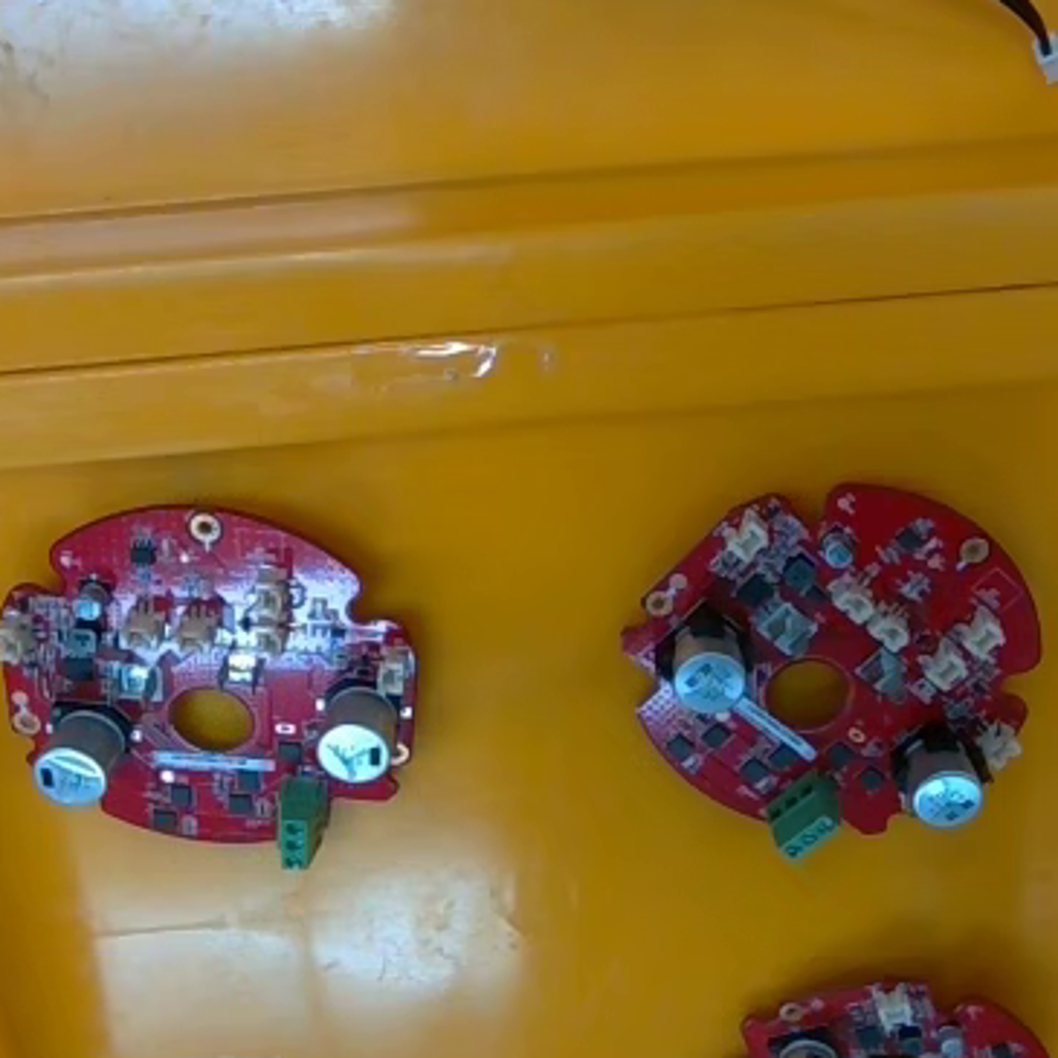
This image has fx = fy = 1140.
Prompt: To push the capacitor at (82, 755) aside, should the gripper travel along the left or right part of the frame?
Response: left

Prompt: If this photo were flipped vertically, which side would the yellow bin at (198, 94) be on, right or left?
Response: left

